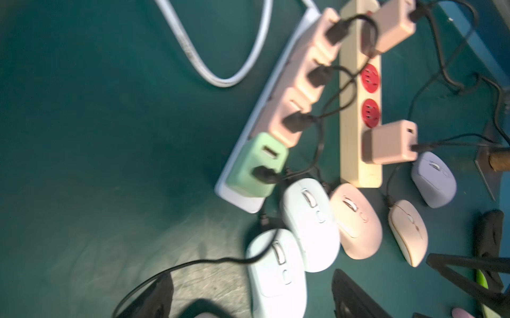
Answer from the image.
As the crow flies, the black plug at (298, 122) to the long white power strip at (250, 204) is 8 centimeters.
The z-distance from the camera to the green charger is 12 centimeters.
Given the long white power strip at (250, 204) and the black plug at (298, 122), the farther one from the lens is the long white power strip.
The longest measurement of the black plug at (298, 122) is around 2 centimeters.
